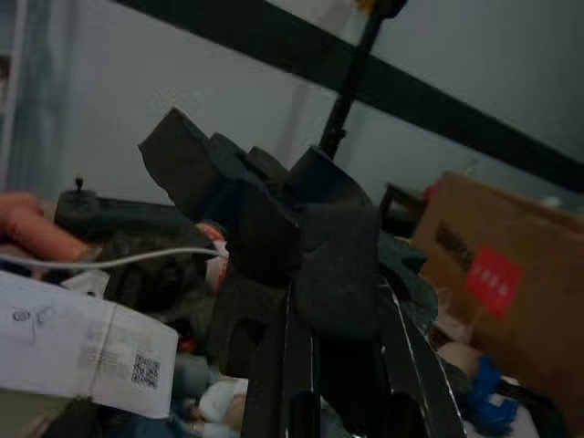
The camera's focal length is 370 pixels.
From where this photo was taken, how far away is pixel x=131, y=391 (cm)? The camera is separated from pixel x=131, y=391 by 19.1 cm.
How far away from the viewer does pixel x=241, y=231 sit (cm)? In camera coordinates, pixel x=241, y=231 has a depth of 11.4 cm.
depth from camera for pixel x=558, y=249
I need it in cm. From where the picture was taken, pixel x=558, y=249 is about 38.7 cm away.
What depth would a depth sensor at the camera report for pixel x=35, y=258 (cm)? From where the picture was taken, pixel x=35, y=258 is about 33.4 cm away.
